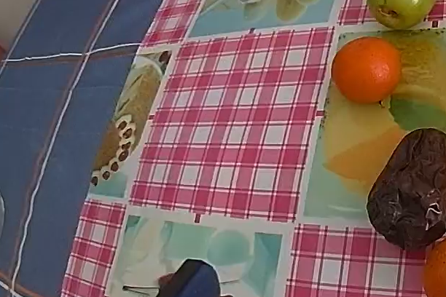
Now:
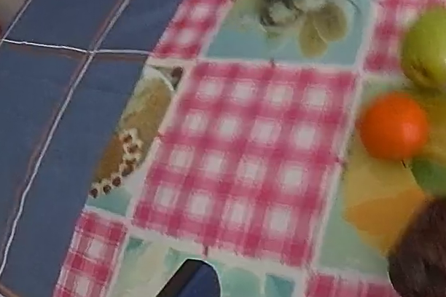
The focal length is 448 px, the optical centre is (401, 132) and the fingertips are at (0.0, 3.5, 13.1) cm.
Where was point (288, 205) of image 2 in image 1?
[272, 163]
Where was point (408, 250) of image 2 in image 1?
[384, 185]
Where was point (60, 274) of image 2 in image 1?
[68, 264]
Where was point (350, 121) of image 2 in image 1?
[328, 73]
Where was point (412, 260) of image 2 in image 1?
[388, 195]
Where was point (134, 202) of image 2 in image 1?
[131, 183]
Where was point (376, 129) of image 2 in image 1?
[349, 74]
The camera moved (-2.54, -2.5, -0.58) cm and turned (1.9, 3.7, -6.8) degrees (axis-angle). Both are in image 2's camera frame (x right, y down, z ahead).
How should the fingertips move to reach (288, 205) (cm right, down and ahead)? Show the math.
Match in image 1: (272, 163)
Lens distortion: small
With the camera's turn undone = (272, 163) rotated by (-1.9, -3.7, 6.8) degrees = (236, 161)
Disparity in x = 236 - 288 = -52 px
Pixels from centre = 236 - 401 = -165 px
Depth = (focal length * move right - pixels from centre * move ahead) / disparity = (448 * (-2.54) - (-165) * (-0.58)) / (-52) = (-1137.92 - 95.7) / (-52) = -1233.62 / (-52) = 23.7 cm
Right of the camera: about -6.2 cm
Down from the camera: about 4.0 cm
From the fingertips = (right, down, depth) - fingertips = (-6.2, 4.0, 23.7) - (0.0, 3.5, 13.1) = (-6.2, 0.5, 10.6) cm
Is that point where the fingertips would close? no
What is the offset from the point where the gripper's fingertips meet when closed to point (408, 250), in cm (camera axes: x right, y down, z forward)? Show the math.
Match in image 1: (384, 185)
Lens distortion: small
With the camera's turn undone = (384, 185) rotated by (-1.9, -3.7, 6.8) degrees = (348, 196)
Disparity in x = 348 - 408 = -60 px
Pixels from centre = 348 - 401 = -53 px
Depth = (focal length * move right - pixels from centre * move ahead) / disparity = (448 * (-2.54) - (-53) * (-0.58)) / (-60) = (-1137.92 - 30.74) / (-60) = -1168.66 / (-60) = 19.5 cm
Right of the camera = (x - centre x) * depth / focal length = (408 - 401) * 19.5 / 448 = 0.3 cm
Down from the camera = (y - centre y) * depth / focal length = (250 - 132) * 19.5 / 448 = 5.1 cm
From the fingertips = (right, down, depth) - fingertips = (0.3, 5.1, 19.5) - (0.0, 3.5, 13.1) = (0.3, 1.6, 6.4) cm
Is that point where the fingertips would close? no
